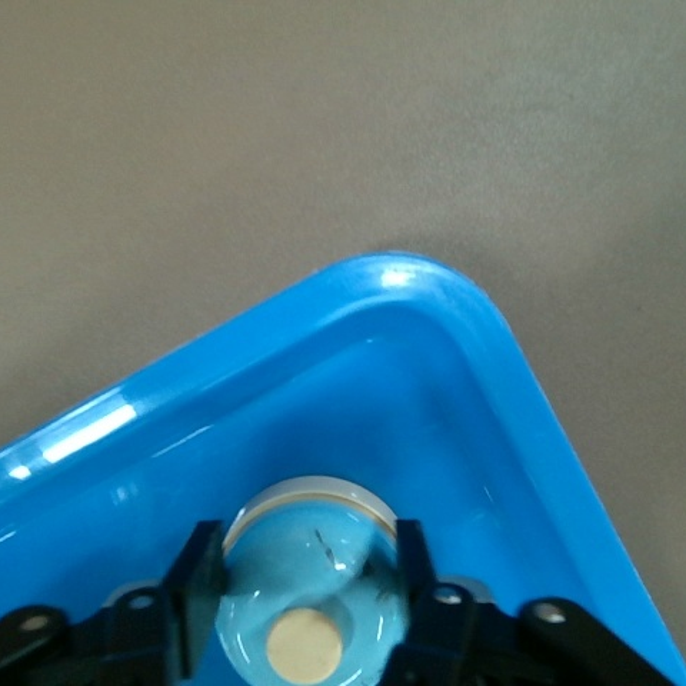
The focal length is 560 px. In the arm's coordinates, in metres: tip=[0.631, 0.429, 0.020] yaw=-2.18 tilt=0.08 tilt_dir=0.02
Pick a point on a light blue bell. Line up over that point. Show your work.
Light blue bell: at (312, 593)
Where the gripper would land: (306, 546)
Error right in the picture ≈ 0.003 m
Error up in the picture ≈ -0.005 m
Picture right, in the arm's axes = (cos(yaw), sin(yaw)) = (cos(-2.18), sin(-2.18)) = (-0.572, -0.820)
Picture up, in the arm's axes = (-sin(yaw), cos(yaw)) = (0.820, -0.572)
Move = error right × picture right + error up × picture up = 0.003 × (-0.572, -0.820) + (-0.005) × (0.820, -0.572) = (-0.006, 0.000) m
Goal = tip + move = (0.631, 0.429) + (-0.006, 0.000) = (0.625, 0.429) m
Distance to move = √((-0.006)² + 0.000²) = 0.006 m
Lined up already (within 0.02 m)? 0.006 < 0.02, so yes
